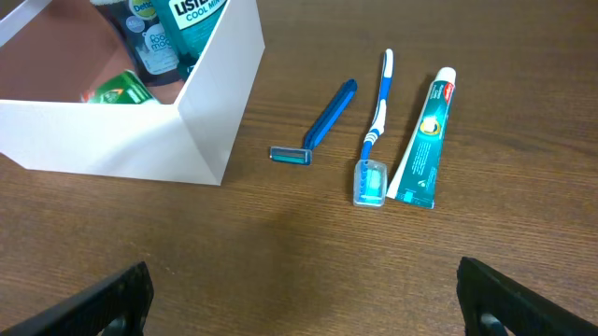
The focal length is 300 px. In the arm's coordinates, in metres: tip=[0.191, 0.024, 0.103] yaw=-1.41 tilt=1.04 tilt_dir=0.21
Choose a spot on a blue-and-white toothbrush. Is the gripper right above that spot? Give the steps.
Blue-and-white toothbrush: at (368, 183)
Where the gripper would land: (309, 327)
Error right in the picture: about 0.046 m
Error up in the picture: about 0.097 m
Picture right, in the arm's axes = (cos(yaw), sin(yaw)) = (cos(-1.41), sin(-1.41)) = (0.160, -0.987)
Picture up, in the arm's axes = (-sin(yaw), cos(yaw)) = (0.987, 0.160)
Move = error right * picture right + error up * picture up = 0.046 * (0.160, -0.987) + 0.097 * (0.987, 0.160) = (0.103, -0.030) m
Target = tip + move = (0.191, 0.024) + (0.103, -0.030) = (0.294, -0.006) m
Distance to move = sqrt(0.103^2 + (-0.030)^2) = 0.107 m
Lined up (within 0.02 m)? 0.107 >= 0.02, so no
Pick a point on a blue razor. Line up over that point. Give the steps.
Blue razor: at (283, 154)
Where the gripper would land: (309, 327)
Error right in the picture: about -0.021 m
Error up in the picture: about 0.133 m
Picture right, in the arm's axes = (cos(yaw), sin(yaw)) = (cos(-1.41), sin(-1.41)) = (0.160, -0.987)
Picture up, in the arm's axes = (-sin(yaw), cos(yaw)) = (0.987, 0.160)
Move = error right * picture right + error up * picture up = -0.021 * (0.160, -0.987) + 0.133 * (0.987, 0.160) = (0.128, 0.042) m
Target = tip + move = (0.191, 0.024) + (0.128, 0.042) = (0.319, 0.066) m
Distance to move = sqrt(0.128^2 + 0.042^2) = 0.135 m
Lined up before the move (within 0.02 m)? 0.135 >= 0.02, so no
